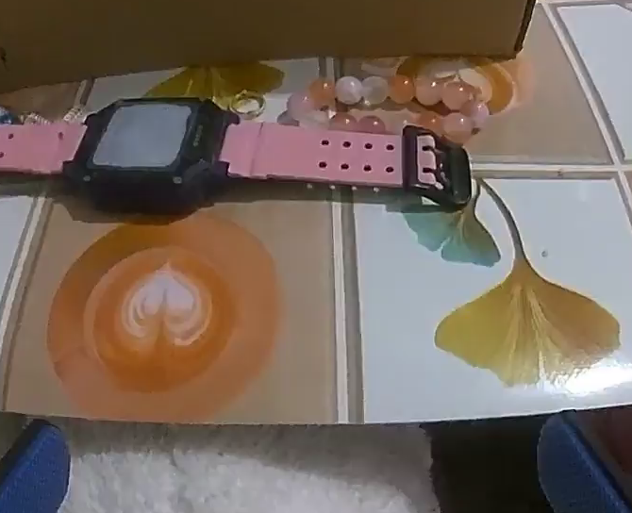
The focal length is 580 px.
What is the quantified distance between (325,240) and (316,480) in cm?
6.9

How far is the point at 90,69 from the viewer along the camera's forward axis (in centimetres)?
20.6

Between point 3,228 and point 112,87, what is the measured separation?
7.2 centimetres

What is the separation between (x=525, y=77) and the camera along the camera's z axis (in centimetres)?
20.1

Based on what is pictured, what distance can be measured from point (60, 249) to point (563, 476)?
15.2 cm

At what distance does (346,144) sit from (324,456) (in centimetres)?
9.4

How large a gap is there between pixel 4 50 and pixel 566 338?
0.733ft

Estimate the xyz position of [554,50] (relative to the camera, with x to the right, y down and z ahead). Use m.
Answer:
(0.097, -0.083, 0.208)

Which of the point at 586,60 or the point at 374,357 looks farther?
the point at 586,60

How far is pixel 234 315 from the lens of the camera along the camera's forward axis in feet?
0.51

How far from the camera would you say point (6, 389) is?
14.3 cm

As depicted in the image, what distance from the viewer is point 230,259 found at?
163 mm

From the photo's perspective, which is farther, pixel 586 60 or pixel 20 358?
pixel 586 60

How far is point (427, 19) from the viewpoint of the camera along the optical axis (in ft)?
0.63

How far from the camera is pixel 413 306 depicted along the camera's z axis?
6.04 inches

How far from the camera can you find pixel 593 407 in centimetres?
13.5

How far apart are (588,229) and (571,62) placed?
0.08 metres

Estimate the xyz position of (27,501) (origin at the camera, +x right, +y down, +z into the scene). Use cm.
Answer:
(-5.1, 4.4, 8.7)

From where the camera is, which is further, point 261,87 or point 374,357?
point 261,87

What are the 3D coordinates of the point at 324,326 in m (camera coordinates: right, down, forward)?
(0.002, 0.019, 0.151)

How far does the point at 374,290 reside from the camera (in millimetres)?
156
